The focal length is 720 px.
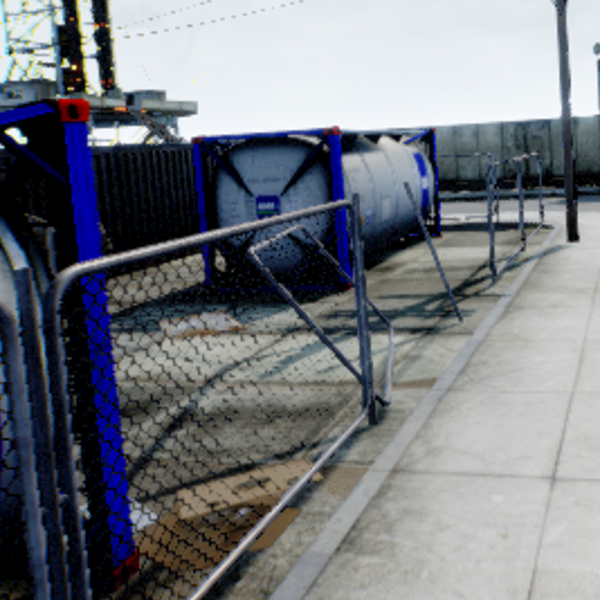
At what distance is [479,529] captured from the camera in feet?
16.4

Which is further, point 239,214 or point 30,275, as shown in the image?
point 239,214

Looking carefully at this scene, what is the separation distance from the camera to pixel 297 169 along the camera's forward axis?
13.6 metres

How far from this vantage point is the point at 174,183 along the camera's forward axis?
19726 millimetres

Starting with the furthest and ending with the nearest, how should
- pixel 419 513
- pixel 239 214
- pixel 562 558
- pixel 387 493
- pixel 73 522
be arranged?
pixel 239 214 > pixel 387 493 > pixel 419 513 > pixel 562 558 > pixel 73 522

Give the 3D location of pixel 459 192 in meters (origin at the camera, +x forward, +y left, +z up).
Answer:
(35.52, -8.16, 5.50)

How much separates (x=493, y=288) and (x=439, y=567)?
830 cm

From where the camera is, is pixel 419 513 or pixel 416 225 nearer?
pixel 419 513

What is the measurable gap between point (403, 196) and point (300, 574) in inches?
500

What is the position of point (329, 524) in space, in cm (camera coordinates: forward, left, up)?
(541, -26, -156)

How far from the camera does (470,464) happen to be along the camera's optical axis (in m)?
5.95

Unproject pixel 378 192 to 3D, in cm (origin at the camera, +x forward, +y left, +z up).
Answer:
(1515, -171, 231)

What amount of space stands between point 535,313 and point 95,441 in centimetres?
718

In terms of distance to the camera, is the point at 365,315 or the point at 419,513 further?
the point at 365,315

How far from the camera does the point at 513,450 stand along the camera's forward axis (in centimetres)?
606

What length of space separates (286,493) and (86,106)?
117 inches

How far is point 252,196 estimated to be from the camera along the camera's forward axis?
1402 cm

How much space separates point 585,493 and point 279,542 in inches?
86.4

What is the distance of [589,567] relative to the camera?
435cm

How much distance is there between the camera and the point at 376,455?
6.41 metres

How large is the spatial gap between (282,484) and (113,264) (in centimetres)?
298

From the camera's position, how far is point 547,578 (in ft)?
14.2

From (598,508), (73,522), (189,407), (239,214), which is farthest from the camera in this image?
(239,214)
